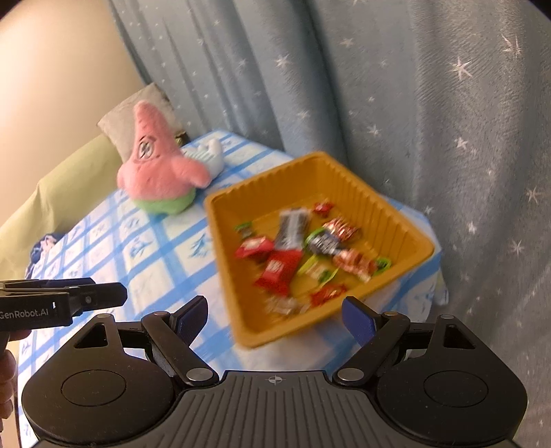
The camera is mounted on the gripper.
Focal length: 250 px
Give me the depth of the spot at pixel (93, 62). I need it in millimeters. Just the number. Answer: 1019
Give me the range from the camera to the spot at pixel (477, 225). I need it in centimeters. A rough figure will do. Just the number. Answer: 29
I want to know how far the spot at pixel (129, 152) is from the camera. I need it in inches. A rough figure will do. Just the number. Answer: 47
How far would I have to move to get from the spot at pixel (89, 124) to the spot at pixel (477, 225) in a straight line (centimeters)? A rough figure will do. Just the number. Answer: 187
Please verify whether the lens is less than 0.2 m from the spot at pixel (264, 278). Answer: No
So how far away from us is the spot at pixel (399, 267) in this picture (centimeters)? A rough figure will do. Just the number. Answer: 22
